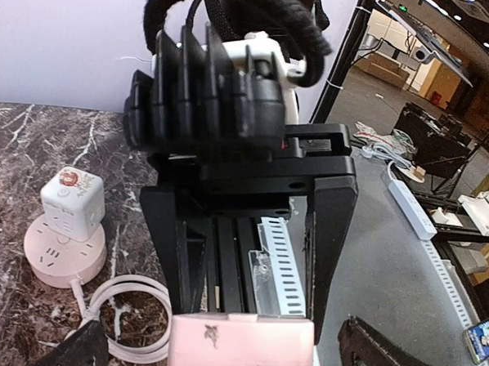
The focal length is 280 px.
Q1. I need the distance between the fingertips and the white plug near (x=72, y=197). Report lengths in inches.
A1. 9.1

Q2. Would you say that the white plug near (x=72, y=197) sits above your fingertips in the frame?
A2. yes

